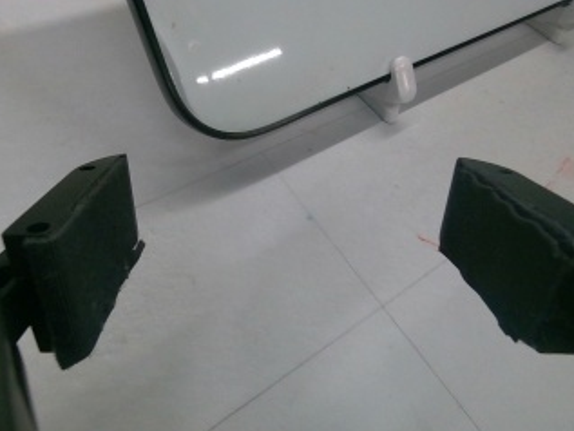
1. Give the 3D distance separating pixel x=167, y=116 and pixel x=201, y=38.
~6.4 cm
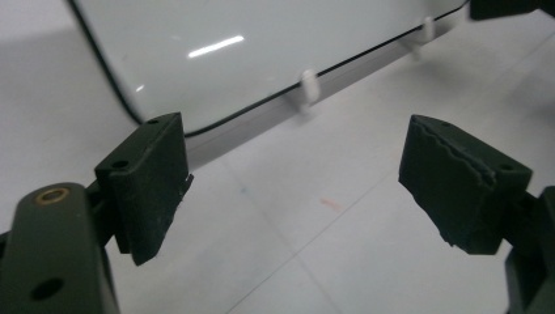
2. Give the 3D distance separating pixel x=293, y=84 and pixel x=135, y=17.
~10.3 cm
